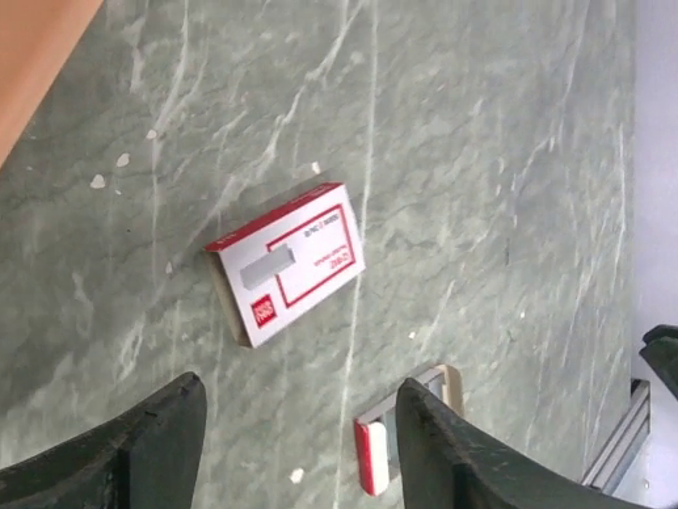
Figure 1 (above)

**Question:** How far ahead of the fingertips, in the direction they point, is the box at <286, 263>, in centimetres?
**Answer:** about 7.0 centimetres

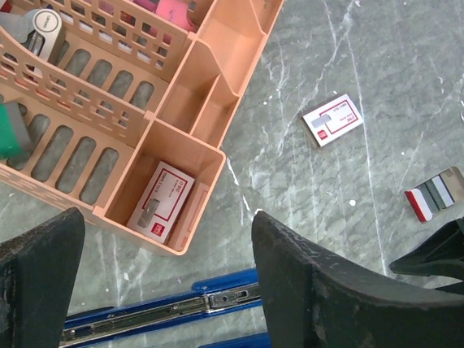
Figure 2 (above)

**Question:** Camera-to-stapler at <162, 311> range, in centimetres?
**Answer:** about 29.2 centimetres

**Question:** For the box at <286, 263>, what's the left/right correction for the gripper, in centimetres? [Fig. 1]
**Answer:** 0.8 centimetres to the left

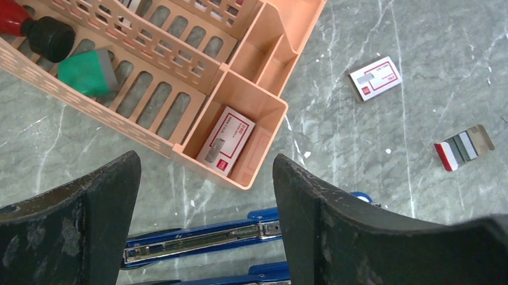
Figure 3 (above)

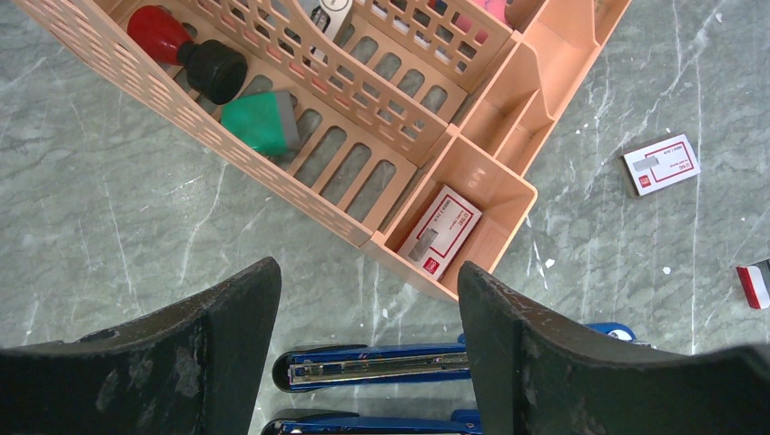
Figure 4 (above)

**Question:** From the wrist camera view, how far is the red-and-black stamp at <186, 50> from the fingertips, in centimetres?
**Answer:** about 22.6 centimetres

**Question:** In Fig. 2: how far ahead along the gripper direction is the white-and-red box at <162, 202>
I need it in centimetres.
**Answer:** about 10.2 centimetres

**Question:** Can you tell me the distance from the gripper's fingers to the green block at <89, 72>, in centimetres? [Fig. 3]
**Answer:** about 19.6 centimetres

